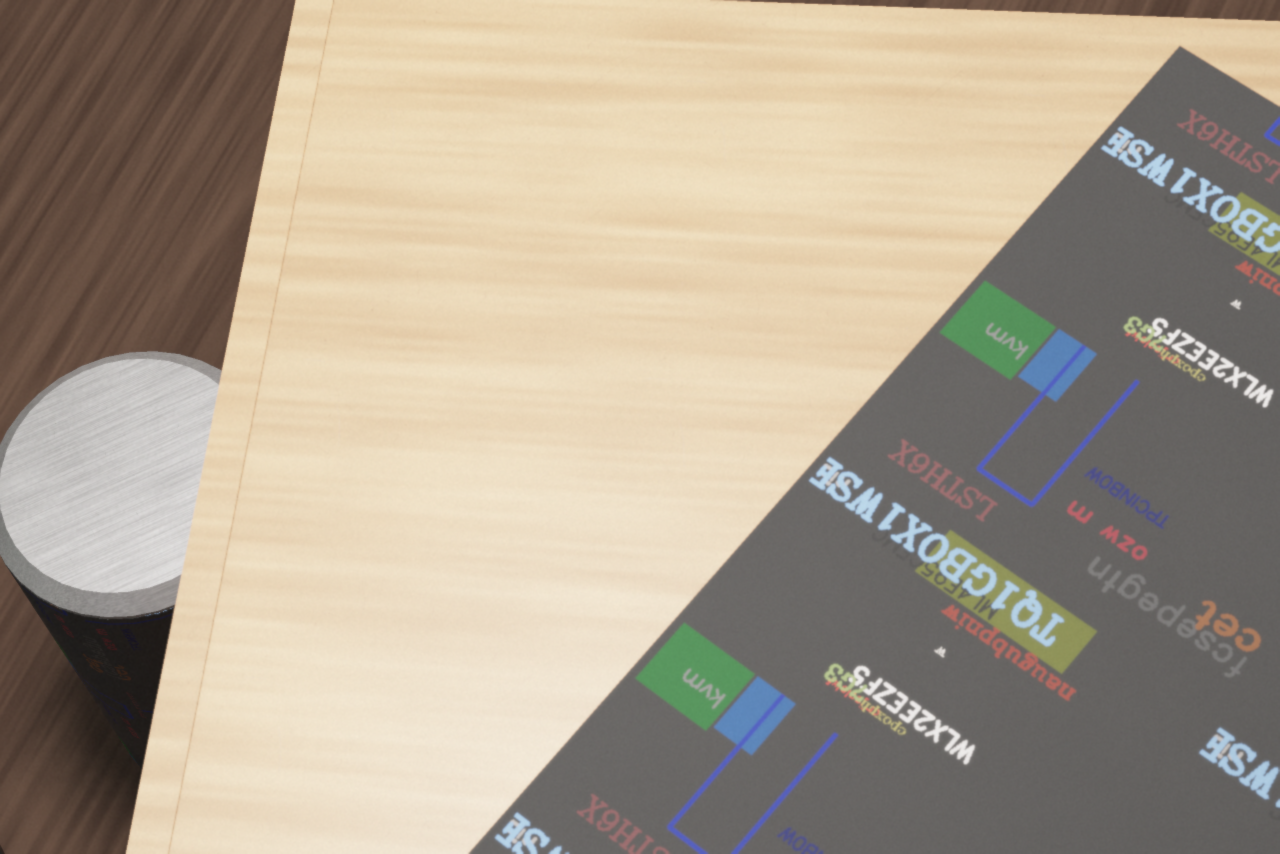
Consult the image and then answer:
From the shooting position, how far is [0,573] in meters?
0.946

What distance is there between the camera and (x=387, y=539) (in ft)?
2.029

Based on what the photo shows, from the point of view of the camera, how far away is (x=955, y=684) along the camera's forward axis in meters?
0.581

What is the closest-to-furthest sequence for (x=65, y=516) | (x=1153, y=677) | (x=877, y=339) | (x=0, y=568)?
(x=1153, y=677), (x=877, y=339), (x=65, y=516), (x=0, y=568)

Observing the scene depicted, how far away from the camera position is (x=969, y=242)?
631 millimetres

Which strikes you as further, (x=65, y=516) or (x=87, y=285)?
(x=87, y=285)

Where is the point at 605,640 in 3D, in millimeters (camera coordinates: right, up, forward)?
(-6, -35, 605)

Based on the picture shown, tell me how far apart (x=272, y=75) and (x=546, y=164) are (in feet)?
1.217

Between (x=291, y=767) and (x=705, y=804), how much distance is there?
0.072 m

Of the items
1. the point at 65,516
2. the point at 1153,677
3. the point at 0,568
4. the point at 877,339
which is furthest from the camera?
the point at 0,568

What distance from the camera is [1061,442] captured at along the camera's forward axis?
0.598 meters

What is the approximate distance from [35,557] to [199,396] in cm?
5.1

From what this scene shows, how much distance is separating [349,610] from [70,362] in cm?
37.7

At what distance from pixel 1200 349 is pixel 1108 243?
0.025 meters

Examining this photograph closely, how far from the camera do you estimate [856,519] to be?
0.596m

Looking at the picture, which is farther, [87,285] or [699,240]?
[87,285]

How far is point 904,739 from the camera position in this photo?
1.894 ft

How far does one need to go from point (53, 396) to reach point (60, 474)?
0.066ft

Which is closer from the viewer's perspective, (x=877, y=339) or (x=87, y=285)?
(x=877, y=339)

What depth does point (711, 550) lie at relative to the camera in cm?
61.0

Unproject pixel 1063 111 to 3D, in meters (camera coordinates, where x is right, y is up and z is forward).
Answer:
(0.074, 0.055, 0.640)

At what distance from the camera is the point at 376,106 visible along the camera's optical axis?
25.93 inches

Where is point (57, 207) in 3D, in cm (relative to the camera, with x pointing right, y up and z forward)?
(-15.8, 6.0, 99.5)
